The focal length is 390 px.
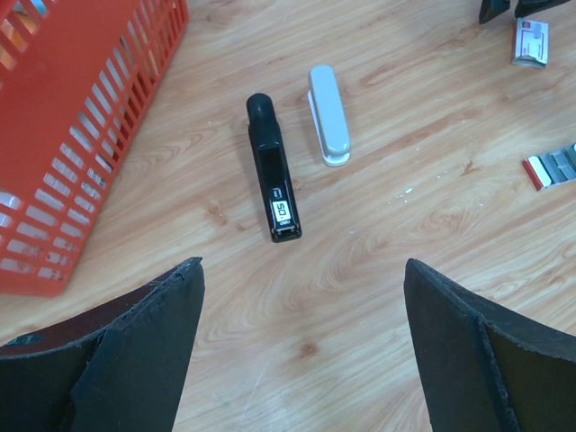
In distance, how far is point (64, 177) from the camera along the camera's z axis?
13.55 inches

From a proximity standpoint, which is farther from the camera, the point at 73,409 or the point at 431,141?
the point at 431,141

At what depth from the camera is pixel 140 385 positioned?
9.3 cm

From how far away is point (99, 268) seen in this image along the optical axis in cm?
40.7

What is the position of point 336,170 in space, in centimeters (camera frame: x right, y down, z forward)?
(5.4, -5.1, 43.2)

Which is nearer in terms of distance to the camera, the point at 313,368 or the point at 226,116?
the point at 313,368

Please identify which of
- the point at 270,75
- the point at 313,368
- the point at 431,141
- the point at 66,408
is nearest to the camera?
the point at 66,408

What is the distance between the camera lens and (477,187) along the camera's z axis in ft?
1.362

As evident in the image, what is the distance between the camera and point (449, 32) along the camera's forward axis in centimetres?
49.7

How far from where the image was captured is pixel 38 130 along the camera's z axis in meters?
0.302

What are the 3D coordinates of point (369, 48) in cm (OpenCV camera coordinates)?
(10.4, -21.5, 49.3)

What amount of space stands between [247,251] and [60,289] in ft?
0.600

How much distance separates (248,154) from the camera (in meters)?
0.446

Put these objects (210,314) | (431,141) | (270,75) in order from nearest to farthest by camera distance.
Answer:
(210,314), (431,141), (270,75)

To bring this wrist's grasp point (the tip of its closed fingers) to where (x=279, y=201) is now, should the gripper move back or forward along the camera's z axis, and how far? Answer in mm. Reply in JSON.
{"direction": "forward", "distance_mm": 231}

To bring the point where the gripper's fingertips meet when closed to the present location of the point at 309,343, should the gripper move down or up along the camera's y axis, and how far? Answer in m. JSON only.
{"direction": "down", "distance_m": 0.102}

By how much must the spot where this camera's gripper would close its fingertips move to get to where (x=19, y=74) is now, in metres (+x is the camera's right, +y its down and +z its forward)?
(-0.187, -0.114, 0.120)

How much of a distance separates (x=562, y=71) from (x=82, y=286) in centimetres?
60.8

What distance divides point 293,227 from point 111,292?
195 mm

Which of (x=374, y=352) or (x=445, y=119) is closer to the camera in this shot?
(x=374, y=352)

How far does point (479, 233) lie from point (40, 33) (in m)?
0.417

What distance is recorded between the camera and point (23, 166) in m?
0.296

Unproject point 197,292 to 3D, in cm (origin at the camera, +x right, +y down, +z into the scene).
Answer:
(-3.2, 2.7, 13.9)

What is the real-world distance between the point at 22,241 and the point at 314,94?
29.9 centimetres

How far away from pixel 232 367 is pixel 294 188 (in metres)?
0.192

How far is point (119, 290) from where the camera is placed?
39.7 centimetres

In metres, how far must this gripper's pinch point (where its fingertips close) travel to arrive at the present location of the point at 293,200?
0.238
